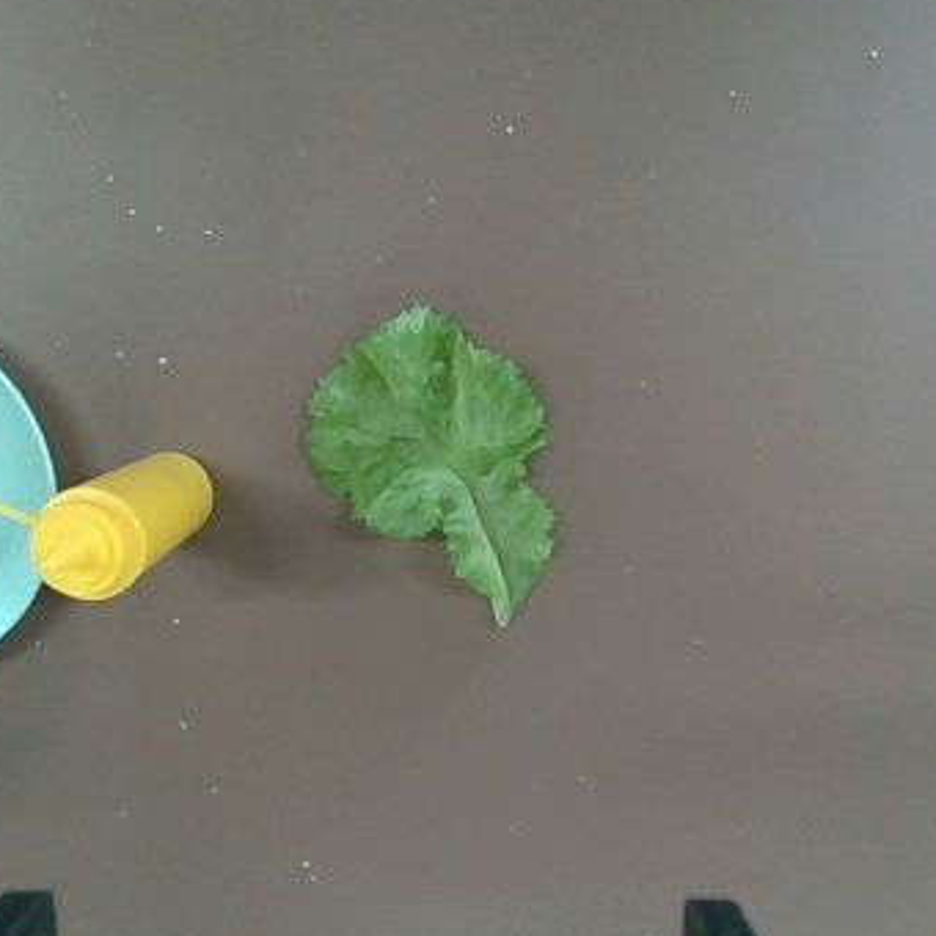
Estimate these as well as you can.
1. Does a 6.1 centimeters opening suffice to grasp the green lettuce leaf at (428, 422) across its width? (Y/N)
N.
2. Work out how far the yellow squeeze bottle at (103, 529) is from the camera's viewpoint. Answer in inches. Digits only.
16.8
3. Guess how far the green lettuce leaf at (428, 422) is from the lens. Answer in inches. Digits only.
21.9
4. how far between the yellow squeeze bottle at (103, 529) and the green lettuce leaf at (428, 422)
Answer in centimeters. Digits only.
19.1
